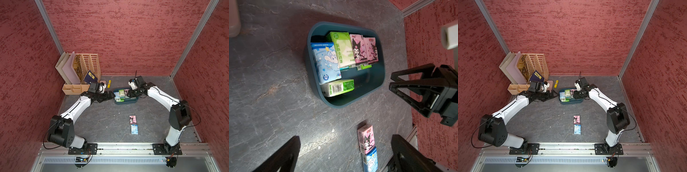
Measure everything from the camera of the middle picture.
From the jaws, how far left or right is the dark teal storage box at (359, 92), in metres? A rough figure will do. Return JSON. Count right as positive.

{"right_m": 0.04}

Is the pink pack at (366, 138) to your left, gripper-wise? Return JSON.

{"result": false}

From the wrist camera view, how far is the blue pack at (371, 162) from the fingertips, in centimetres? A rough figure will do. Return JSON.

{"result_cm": 30}

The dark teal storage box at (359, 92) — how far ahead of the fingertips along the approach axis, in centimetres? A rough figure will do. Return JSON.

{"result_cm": 17}

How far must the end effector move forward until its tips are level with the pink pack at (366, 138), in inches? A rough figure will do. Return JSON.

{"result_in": 6}

